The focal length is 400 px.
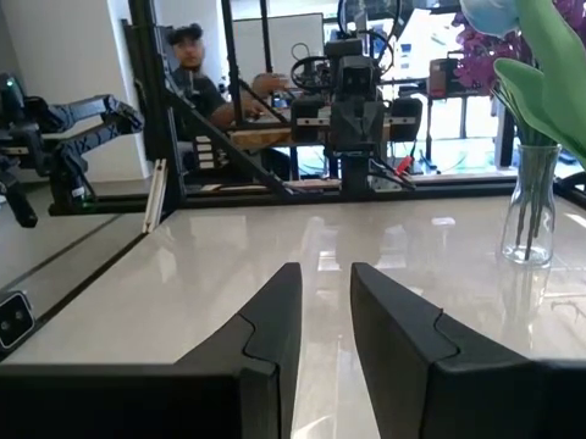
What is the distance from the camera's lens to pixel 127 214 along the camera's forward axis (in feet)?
2.889

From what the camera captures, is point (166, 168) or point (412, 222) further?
point (166, 168)

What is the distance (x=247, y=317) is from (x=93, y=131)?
32.00 inches

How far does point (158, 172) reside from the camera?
76.5 cm

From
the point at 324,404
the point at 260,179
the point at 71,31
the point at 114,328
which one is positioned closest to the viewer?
the point at 324,404

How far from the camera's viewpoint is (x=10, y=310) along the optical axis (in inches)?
15.68

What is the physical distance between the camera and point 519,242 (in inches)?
20.02

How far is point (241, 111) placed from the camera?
6.322 feet

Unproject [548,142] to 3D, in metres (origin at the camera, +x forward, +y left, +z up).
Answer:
(0.457, -0.302, 0.091)

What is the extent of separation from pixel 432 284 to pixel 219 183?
0.607 meters

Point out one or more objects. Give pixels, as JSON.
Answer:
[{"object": "tulip leaf", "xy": [574, 116]}, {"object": "person", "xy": [192, 55]}]

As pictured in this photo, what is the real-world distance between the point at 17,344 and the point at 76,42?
13.115 feet

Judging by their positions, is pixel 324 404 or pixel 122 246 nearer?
pixel 324 404

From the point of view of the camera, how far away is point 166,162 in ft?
2.542

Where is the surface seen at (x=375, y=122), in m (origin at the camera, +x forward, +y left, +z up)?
(0.554, -0.116, 0.137)

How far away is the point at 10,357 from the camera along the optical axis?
38.8cm

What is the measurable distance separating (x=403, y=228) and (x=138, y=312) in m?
0.396

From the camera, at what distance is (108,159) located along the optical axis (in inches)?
151.82
